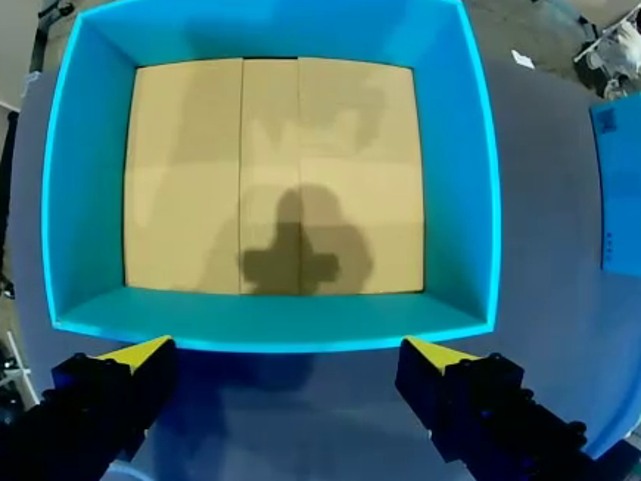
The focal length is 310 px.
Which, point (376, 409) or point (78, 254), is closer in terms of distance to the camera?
point (78, 254)

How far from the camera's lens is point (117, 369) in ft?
0.23

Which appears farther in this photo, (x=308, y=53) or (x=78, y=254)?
(x=308, y=53)

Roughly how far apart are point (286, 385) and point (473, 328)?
0.23 m

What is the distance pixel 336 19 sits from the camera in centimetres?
25.3

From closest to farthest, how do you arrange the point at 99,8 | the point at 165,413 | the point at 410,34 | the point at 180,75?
the point at 99,8 → the point at 410,34 → the point at 180,75 → the point at 165,413

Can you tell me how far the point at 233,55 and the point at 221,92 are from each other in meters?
0.05

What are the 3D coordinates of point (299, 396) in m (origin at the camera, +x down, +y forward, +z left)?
(0.194, 0.354, 0.022)

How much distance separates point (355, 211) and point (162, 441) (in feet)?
1.36

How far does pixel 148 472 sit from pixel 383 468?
0.37 m

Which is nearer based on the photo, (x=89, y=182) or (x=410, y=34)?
(x=89, y=182)

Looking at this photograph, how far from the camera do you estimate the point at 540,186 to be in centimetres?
37.8

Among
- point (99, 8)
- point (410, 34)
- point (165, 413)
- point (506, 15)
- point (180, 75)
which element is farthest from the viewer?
point (506, 15)

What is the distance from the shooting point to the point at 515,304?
381 millimetres

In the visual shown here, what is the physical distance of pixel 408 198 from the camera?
35.1 centimetres

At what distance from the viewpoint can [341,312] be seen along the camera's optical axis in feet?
0.93

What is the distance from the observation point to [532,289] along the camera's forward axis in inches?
15.13

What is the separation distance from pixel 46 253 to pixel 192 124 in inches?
8.46

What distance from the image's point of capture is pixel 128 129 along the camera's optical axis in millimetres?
309

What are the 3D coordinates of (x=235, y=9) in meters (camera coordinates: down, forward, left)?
(-0.218, 0.227, 0.076)

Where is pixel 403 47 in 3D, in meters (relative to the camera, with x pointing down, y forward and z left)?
(-0.215, 0.297, -0.099)

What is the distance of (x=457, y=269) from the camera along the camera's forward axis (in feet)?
0.92

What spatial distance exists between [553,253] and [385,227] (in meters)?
0.30
